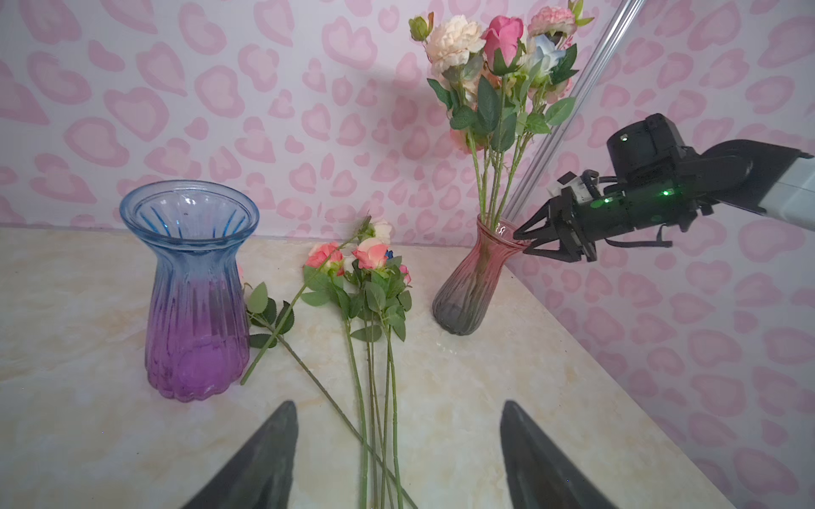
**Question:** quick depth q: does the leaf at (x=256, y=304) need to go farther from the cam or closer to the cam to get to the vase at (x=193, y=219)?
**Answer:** closer

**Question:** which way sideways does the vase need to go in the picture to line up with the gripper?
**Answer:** right

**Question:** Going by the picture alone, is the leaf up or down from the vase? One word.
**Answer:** down

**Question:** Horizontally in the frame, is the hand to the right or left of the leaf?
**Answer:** right

